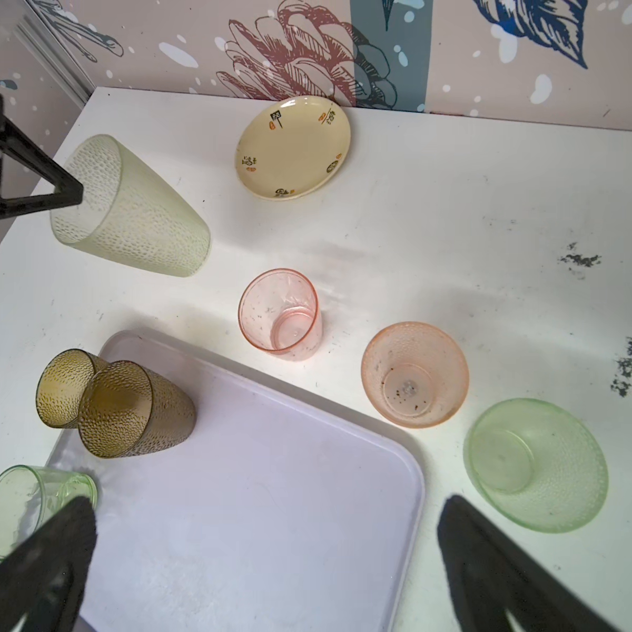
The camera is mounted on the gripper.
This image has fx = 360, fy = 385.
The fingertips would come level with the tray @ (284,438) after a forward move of 0.198 meters.
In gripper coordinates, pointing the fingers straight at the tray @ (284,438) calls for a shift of 0.015 meters right and 0.170 meters down.
